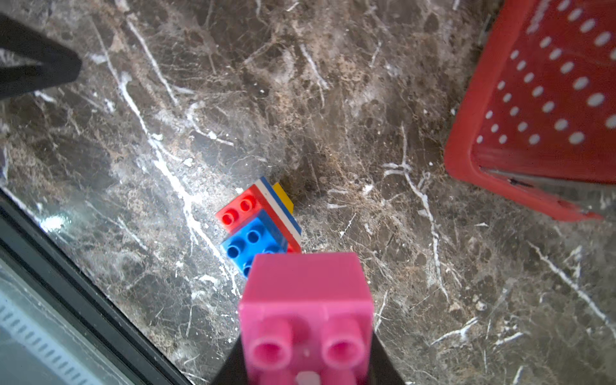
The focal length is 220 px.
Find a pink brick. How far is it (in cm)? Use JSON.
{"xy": [306, 308], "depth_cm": 5.4}
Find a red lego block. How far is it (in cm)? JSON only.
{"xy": [247, 205], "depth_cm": 15.4}
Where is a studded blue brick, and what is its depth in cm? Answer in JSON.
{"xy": [260, 238], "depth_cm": 13.7}
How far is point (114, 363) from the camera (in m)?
0.29
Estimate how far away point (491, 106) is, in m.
0.19
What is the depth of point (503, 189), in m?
0.22
